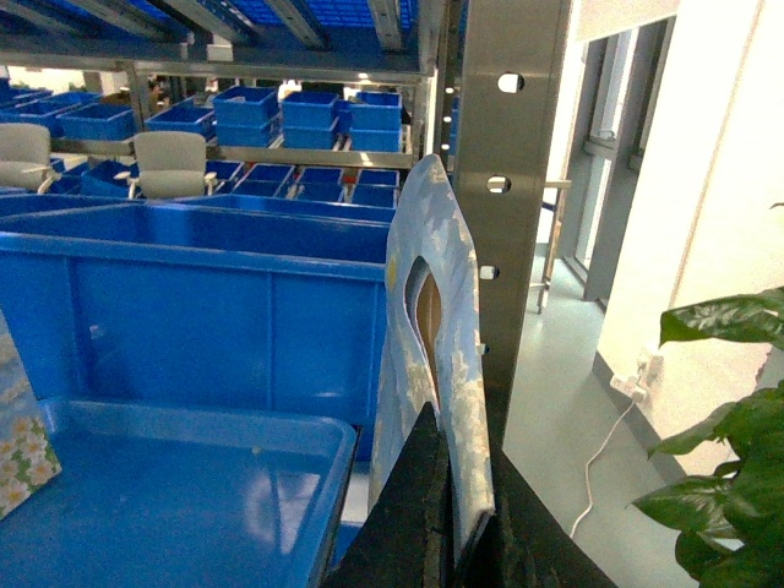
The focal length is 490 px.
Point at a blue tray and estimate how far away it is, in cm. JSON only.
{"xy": [167, 496], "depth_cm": 38.4}
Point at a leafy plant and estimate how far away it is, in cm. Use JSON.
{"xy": [725, 515], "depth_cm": 78.5}
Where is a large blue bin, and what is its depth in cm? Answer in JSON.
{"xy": [246, 297], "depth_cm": 44.7}
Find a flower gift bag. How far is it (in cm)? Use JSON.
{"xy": [28, 459], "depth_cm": 37.7}
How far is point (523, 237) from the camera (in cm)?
25.9
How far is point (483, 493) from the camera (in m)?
0.07
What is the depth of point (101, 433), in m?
0.47
